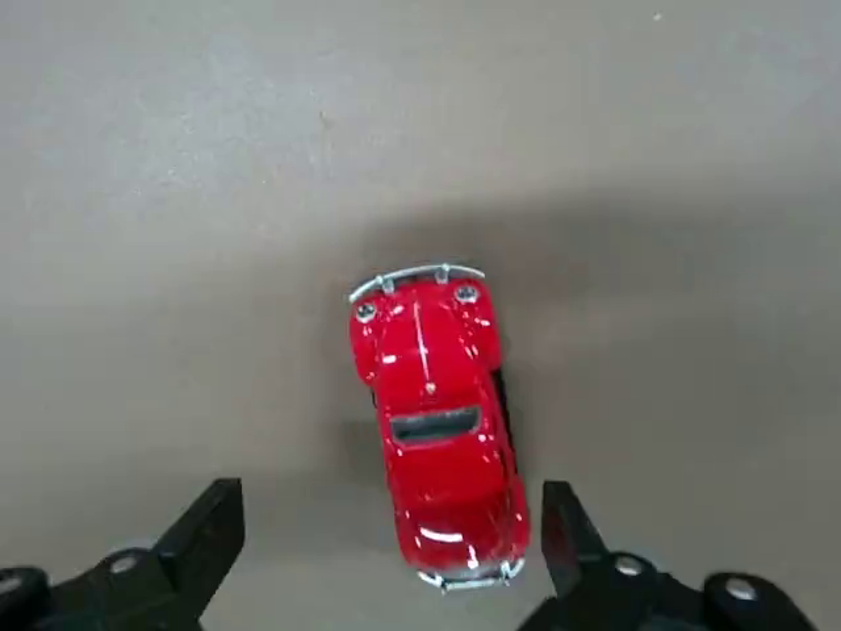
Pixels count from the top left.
sideways and up-down end effector shift to the red toy car at pixel column 435, row 422 = 0.012 m to the right, 0.022 m up
